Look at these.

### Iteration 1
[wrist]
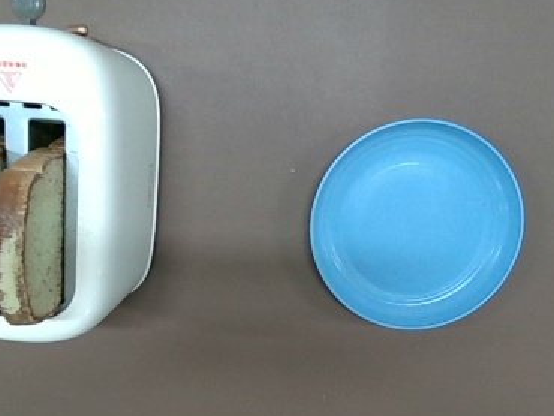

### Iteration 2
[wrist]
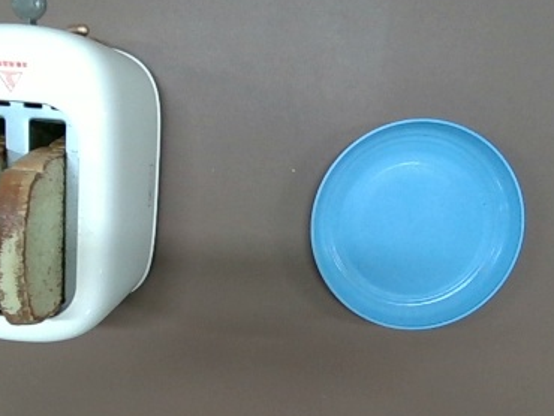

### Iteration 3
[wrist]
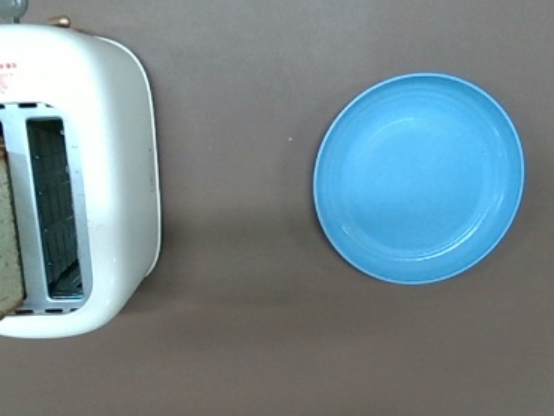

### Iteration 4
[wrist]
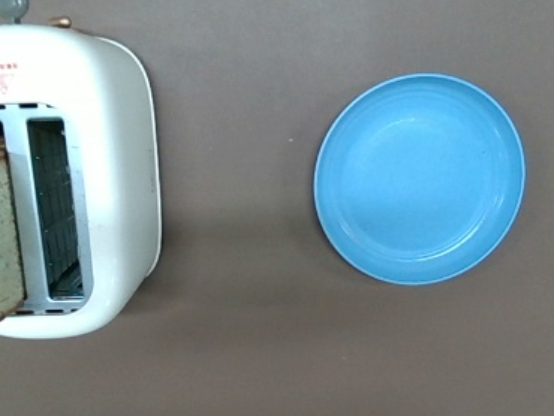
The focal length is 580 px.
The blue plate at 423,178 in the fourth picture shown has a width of 19.8 centimeters.
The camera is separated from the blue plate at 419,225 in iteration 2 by 55.7 centimeters.
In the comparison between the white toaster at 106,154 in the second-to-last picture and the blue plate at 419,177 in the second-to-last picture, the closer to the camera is the white toaster.
